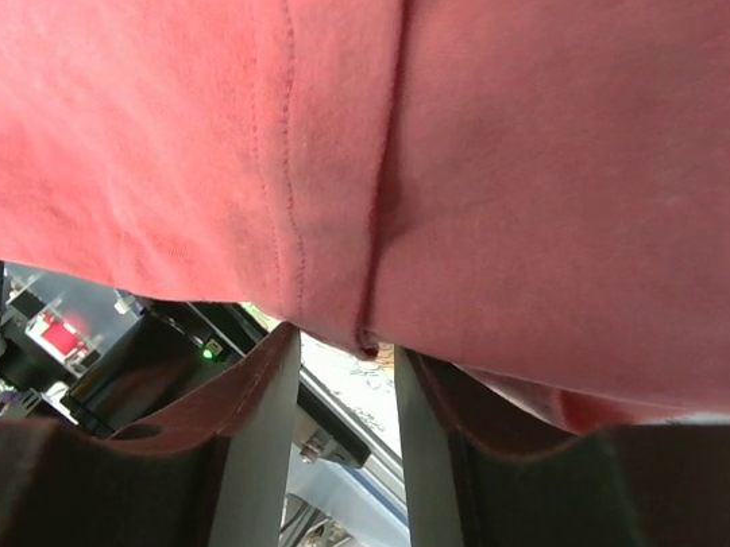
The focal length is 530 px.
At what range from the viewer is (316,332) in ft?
0.442

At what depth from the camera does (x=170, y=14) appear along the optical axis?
96 mm

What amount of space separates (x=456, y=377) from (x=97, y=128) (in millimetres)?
125

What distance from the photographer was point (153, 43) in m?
0.105

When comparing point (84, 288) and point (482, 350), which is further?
point (84, 288)

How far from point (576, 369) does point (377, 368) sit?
0.098m

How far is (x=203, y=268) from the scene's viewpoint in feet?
0.528

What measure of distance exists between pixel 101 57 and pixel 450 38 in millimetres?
98

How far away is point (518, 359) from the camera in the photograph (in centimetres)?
9.9

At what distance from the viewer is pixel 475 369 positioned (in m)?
0.111

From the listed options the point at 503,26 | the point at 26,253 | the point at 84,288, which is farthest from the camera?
the point at 84,288

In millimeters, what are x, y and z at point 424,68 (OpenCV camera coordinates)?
(8, -30, 76)

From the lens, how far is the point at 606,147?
0.070m

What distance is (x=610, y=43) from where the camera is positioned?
6.1 cm

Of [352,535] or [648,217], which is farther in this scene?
[352,535]

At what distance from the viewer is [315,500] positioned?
1.635ft

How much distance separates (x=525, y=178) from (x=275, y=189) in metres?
0.049

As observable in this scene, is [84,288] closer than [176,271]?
No

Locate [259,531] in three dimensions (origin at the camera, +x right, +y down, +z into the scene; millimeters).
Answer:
(-15, 36, 75)

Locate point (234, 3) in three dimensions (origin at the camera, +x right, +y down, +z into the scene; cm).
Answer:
(-2.1, -4.3, 8.3)

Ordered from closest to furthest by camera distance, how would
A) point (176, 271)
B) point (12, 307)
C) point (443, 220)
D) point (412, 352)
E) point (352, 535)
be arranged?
1. point (443, 220)
2. point (412, 352)
3. point (176, 271)
4. point (352, 535)
5. point (12, 307)

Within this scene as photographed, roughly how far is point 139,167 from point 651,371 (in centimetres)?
13.4

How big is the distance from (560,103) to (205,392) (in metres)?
0.072
